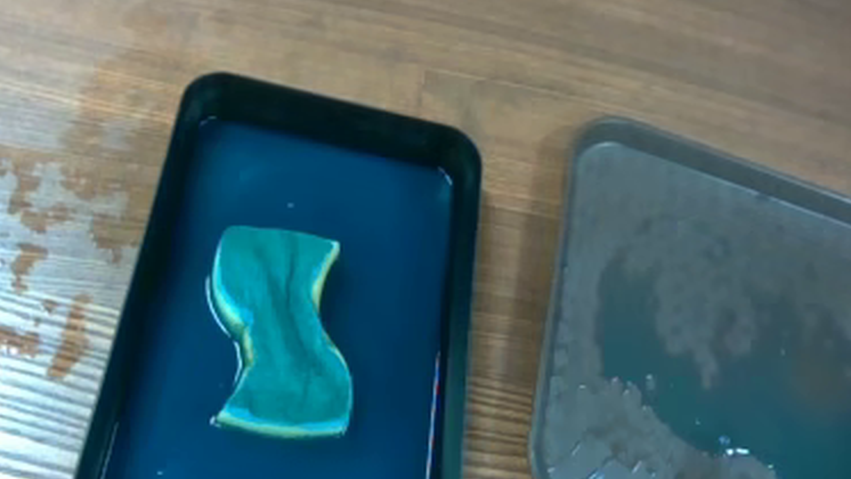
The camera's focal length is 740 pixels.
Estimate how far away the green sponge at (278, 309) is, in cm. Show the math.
Physical size ≈ 11.3 cm
Opposite edges: (274, 231), (285, 436)
Size in the image = √((285 - 274)² + (436 - 231)²) = 205 px
Depth = focal length · physical size / size in the image = 740 · 11.3 / 205 = 40.8 cm
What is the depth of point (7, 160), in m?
0.434
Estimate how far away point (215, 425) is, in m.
0.398
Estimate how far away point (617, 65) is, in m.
0.579
